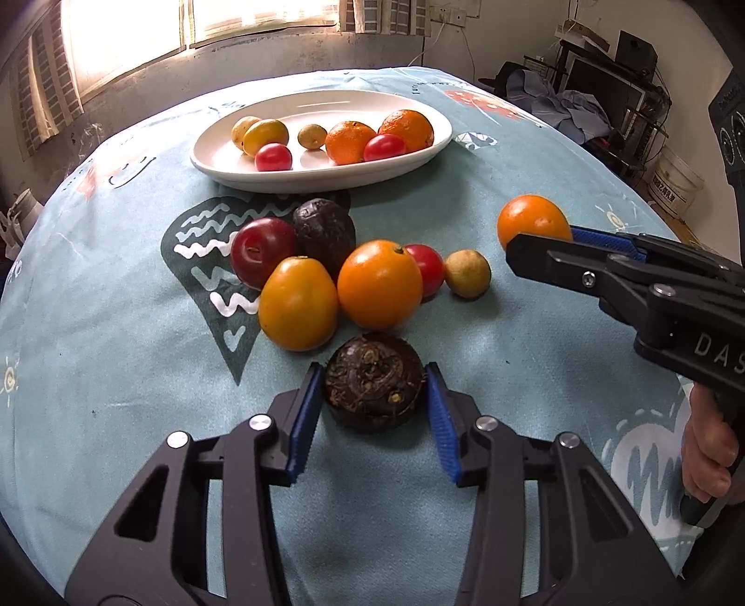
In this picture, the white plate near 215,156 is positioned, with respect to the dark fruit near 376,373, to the left.
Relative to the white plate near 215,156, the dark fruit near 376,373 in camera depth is closer.
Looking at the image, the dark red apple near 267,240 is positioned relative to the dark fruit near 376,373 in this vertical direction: up.
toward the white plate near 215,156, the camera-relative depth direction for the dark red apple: farther
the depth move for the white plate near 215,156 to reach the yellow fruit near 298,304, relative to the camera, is closer
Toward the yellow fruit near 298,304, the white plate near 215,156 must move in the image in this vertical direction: down.
